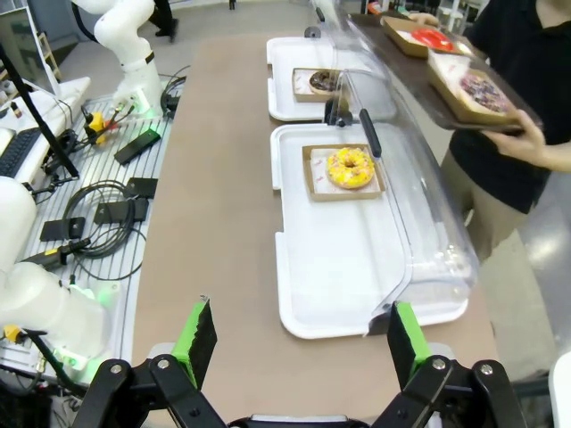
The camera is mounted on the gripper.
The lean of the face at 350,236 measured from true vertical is 89 deg.
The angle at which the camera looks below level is 55 deg.
